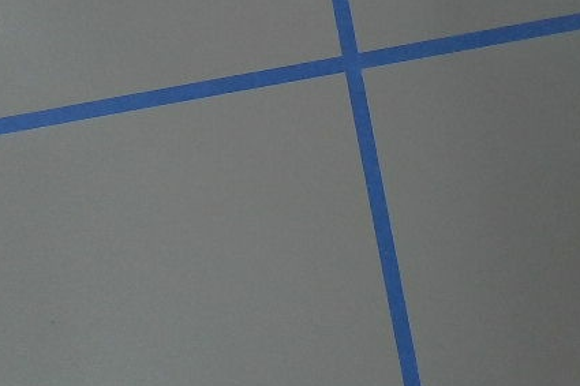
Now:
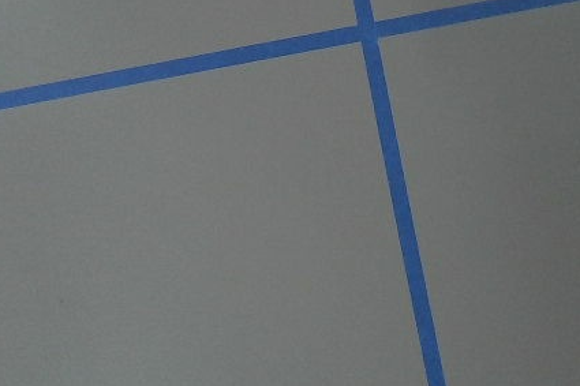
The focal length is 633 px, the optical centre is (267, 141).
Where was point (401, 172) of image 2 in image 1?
[384, 198]
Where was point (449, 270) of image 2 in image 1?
[429, 294]
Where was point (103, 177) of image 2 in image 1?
[94, 203]
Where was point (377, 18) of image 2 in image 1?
[361, 50]
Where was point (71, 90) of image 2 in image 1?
[63, 118]
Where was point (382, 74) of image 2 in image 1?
[366, 103]
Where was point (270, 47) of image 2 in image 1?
[257, 76]
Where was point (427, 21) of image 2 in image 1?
[409, 52]
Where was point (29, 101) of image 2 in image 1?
[22, 128]
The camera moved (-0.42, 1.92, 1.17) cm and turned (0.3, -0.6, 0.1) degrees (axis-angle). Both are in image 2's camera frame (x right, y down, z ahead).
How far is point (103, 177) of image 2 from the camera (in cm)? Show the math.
In image 1: (94, 203)
Lens distortion: small
Without the rotation = (94, 203) rotated by (-0.3, 0.6, -0.1) degrees = (101, 206)
Disparity in y = 206 − 177 = 29 px
Pixels from centre = 206 − 141 = 65 px
Depth = (focal length × move down − pixels from centre × move ahead) / disparity = (633 × 1.92 − 65 × 1.17) / 29 = (1215.36 − 76.05) / 29 = 1139.31 / 29 = 39.3 cm
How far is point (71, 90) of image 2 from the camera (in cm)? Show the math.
In image 1: (63, 118)
Lens distortion: small
Without the rotation = (63, 118) rotated by (-0.3, 0.6, -0.1) degrees = (70, 122)
Disparity in y = 122 − 90 = 32 px
Pixels from centre = 122 − 141 = -19 px
Depth = (focal length × move down − pixels from centre × move ahead) / disparity = (633 × 1.92 − (-19) × 1.17) / 32 = (1215.36 − (-22.23)) / 32 = 1237.59 / 32 = 38.7 cm
